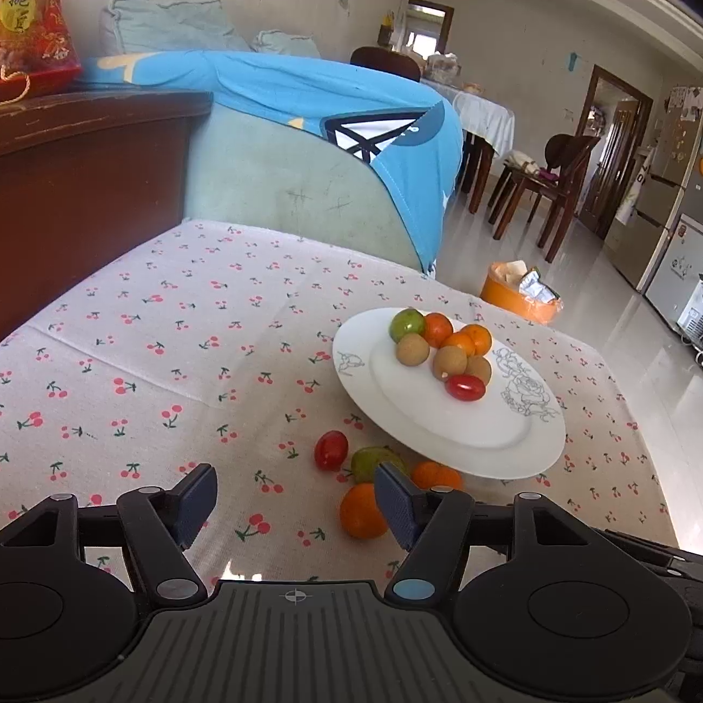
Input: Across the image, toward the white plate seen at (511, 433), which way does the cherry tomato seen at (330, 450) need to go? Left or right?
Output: Right
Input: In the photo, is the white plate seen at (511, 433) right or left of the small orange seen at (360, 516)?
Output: Right
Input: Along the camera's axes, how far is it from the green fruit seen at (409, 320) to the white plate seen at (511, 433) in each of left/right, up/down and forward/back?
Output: Right 2.8 in / down 3.6 in / back 2.0 in
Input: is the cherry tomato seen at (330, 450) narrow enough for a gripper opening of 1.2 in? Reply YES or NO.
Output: YES
